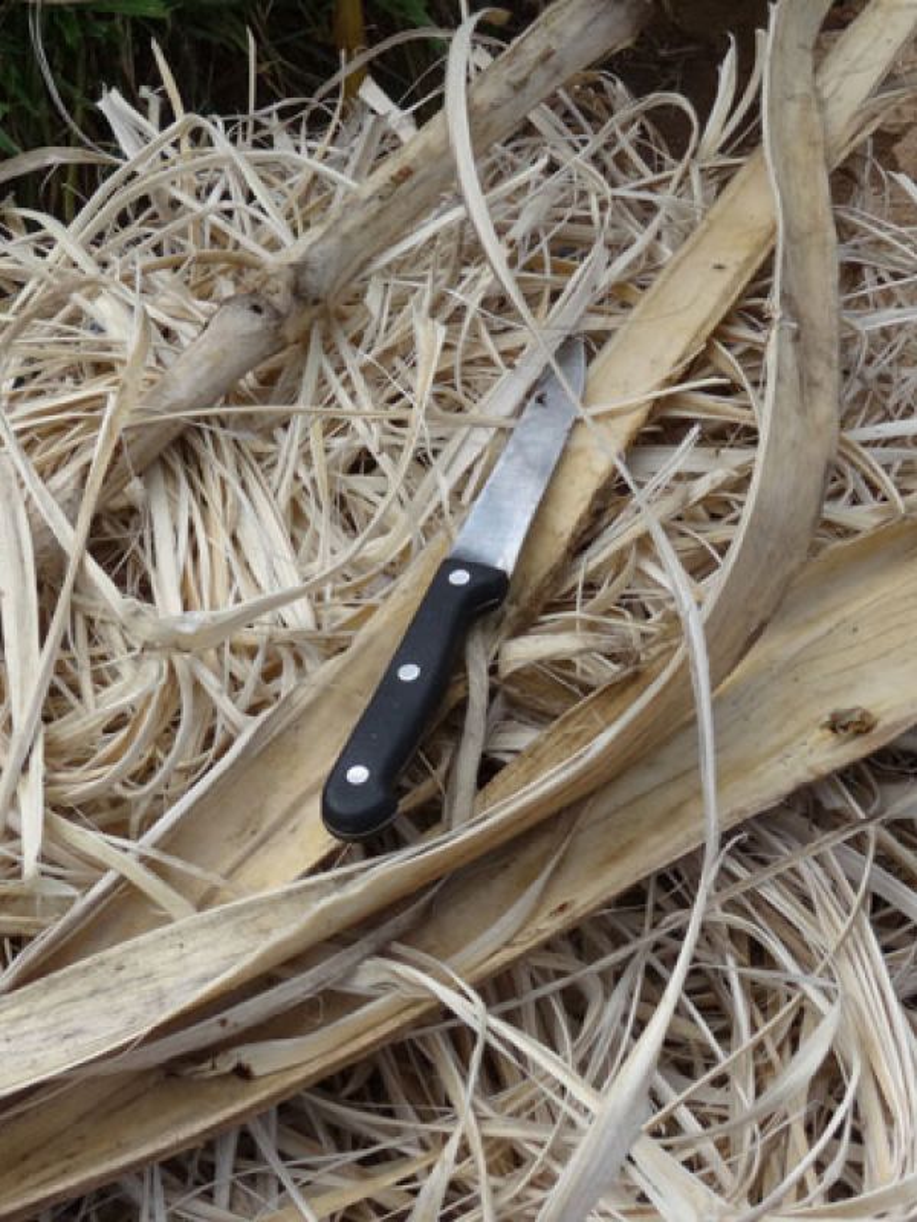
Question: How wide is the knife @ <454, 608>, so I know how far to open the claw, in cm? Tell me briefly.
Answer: 2.0cm

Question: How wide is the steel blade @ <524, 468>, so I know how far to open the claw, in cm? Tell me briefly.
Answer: 2.1cm

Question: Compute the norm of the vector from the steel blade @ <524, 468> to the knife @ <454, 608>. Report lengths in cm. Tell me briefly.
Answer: Roughly 8.2cm in a straight line.

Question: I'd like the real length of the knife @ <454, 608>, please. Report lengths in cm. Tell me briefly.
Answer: Probably 19.5cm.

